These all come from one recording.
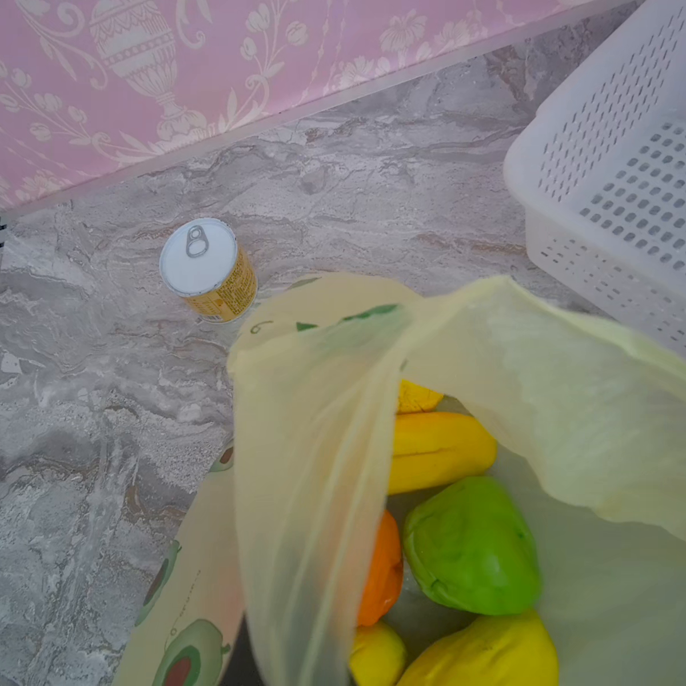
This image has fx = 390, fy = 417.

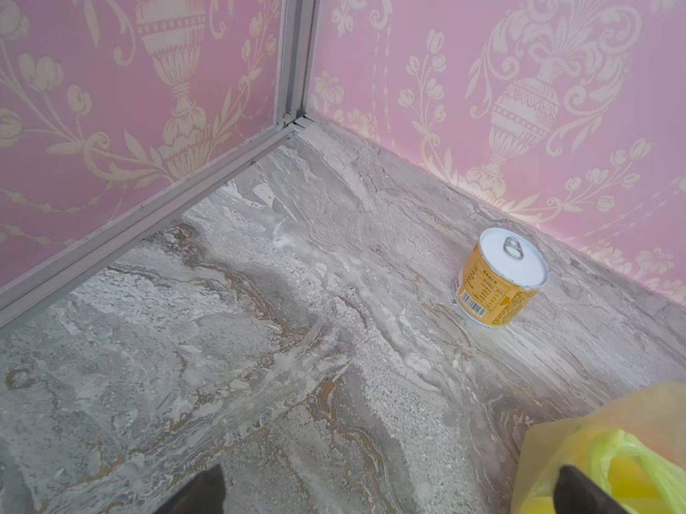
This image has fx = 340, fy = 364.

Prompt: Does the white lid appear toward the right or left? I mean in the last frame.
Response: right

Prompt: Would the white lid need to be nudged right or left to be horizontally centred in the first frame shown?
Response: right

